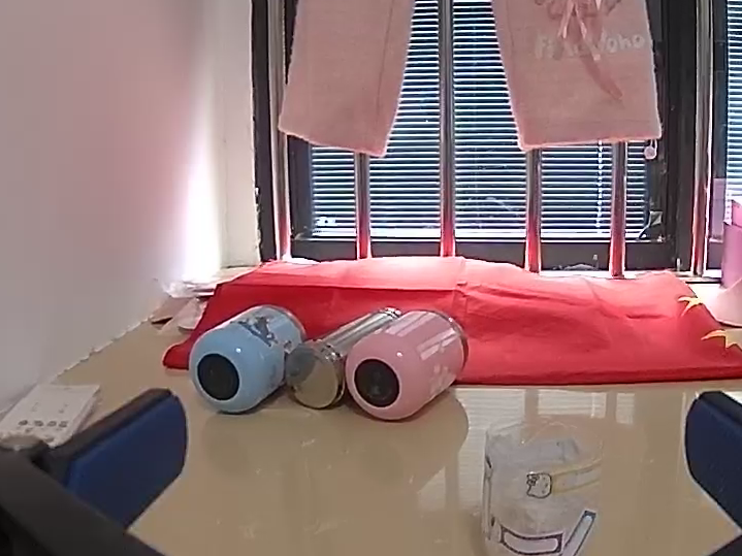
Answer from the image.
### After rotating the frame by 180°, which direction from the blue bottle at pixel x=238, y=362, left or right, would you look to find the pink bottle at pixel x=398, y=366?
left

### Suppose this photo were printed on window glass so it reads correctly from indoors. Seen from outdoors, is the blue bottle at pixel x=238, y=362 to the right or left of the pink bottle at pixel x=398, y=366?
right

